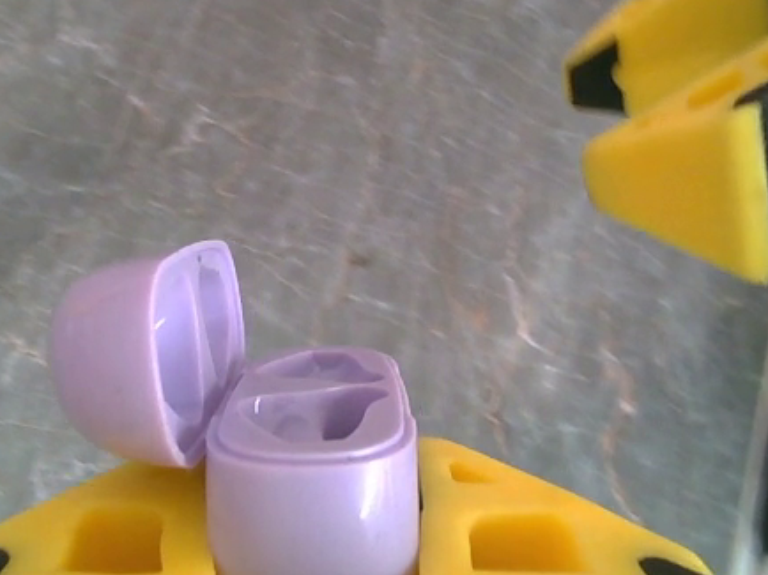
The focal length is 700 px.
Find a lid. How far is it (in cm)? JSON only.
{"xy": [149, 331], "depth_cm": 6.0}
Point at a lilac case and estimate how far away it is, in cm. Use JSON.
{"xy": [275, 490], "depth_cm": 5.6}
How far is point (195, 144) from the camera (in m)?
0.33
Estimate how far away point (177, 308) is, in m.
0.07
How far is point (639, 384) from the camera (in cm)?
35.8
